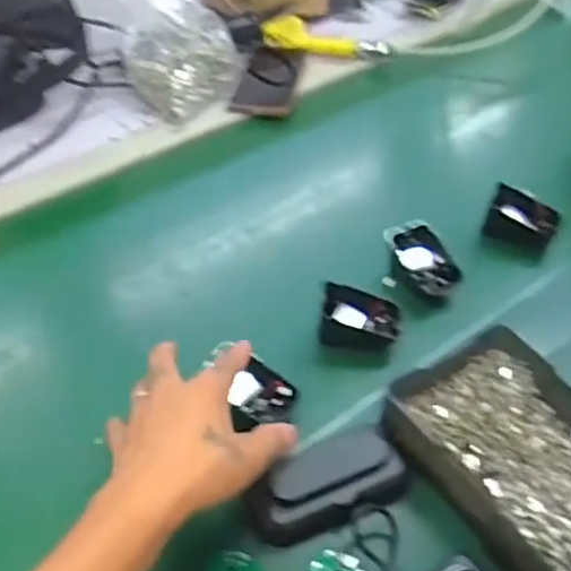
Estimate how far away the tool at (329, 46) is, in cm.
90.3
